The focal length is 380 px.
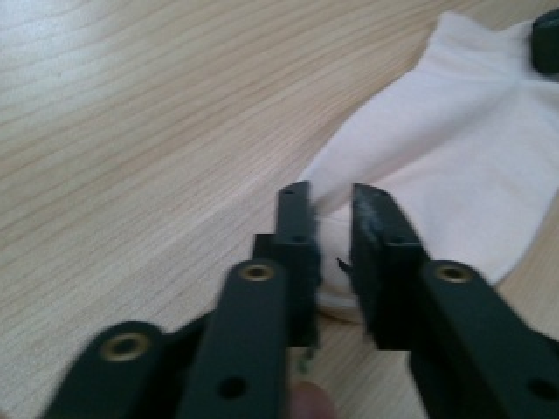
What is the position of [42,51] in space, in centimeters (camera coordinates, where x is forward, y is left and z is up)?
(13.0, 8.0, 5.3)

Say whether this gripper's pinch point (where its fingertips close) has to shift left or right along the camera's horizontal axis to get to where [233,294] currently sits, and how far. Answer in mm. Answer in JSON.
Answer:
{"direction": "left", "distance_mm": 22}

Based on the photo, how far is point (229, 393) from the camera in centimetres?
4.9

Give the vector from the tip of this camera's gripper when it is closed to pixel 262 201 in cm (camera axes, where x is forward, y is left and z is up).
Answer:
(0.5, 1.9, 1.0)

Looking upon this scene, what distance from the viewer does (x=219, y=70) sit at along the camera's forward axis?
142mm

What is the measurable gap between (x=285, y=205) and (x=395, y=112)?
0.06 meters

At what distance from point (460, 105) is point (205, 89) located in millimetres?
96

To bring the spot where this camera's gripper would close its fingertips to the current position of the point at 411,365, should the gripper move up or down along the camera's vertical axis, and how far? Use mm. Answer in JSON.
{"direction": "down", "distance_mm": 23}

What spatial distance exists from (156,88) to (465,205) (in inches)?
4.37

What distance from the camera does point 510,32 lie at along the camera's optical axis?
181 millimetres

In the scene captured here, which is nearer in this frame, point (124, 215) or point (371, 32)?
point (124, 215)

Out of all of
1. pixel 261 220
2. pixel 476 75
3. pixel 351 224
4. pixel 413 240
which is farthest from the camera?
pixel 476 75

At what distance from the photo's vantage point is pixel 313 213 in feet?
0.31

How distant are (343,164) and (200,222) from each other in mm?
46

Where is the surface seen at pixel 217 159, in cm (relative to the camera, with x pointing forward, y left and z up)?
(12.2, 2.0, 1.6)

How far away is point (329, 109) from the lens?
144 mm

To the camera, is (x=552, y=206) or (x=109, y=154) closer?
(x=109, y=154)

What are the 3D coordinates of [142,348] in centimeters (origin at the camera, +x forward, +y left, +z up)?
(5.7, 2.0, -2.1)

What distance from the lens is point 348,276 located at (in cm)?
9.6

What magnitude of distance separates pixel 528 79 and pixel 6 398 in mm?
218

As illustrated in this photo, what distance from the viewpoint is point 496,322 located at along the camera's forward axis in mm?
56

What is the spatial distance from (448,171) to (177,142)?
9.1 centimetres

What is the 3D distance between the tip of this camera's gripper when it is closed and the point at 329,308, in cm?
2.6

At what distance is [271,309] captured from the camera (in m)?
0.06

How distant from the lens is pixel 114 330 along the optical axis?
0.199 ft

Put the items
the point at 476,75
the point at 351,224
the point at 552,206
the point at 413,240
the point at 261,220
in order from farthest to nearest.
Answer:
the point at 476,75, the point at 552,206, the point at 261,220, the point at 351,224, the point at 413,240
